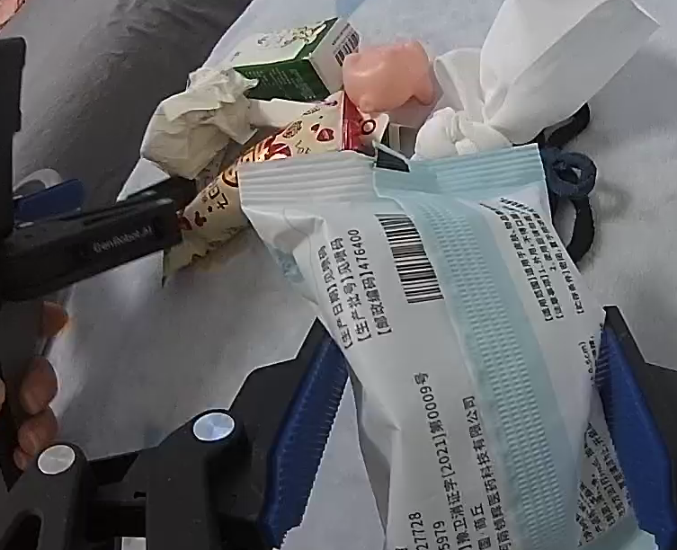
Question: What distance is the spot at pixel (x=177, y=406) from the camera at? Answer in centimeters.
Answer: Approximately 23.4 cm.

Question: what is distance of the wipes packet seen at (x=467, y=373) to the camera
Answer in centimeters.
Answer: Approximately 9.2 cm.

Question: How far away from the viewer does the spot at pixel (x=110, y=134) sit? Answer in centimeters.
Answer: Approximately 58.1 cm.

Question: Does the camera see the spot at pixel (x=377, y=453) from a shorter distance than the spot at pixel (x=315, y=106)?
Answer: Yes.

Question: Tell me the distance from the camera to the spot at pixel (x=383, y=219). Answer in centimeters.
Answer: Approximately 10.9 cm.

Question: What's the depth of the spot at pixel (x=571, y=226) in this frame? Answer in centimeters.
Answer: Approximately 17.3 cm.

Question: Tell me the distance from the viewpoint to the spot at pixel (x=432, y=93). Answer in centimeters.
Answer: Approximately 24.0 cm.

